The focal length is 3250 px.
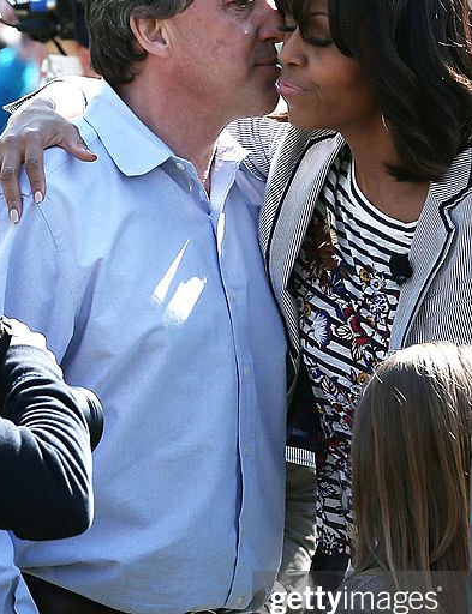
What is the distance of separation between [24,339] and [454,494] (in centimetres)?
71

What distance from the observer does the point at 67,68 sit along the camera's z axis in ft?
25.3

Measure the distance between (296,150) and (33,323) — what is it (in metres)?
0.97

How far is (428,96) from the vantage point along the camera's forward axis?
559 cm

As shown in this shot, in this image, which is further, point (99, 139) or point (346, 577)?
point (99, 139)

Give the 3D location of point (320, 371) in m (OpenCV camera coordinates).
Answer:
(0.15, 0.12, 5.83)

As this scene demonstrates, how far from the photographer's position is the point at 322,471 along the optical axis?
591cm

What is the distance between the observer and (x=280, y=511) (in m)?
5.90

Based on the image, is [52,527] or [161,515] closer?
[52,527]

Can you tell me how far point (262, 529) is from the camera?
5764 millimetres

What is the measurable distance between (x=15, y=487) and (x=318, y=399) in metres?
1.90

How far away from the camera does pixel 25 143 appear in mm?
5689

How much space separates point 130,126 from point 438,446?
1287 mm

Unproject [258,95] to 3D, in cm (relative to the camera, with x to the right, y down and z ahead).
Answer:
(4, -39, 596)

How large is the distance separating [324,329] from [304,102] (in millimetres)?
421

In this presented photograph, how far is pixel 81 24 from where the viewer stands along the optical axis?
23.9 ft

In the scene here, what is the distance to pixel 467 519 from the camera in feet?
15.7

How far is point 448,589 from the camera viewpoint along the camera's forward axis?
15.5 feet

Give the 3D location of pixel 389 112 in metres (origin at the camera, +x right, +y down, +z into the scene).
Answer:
(0.26, -0.33, 5.60)

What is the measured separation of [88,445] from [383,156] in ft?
5.34
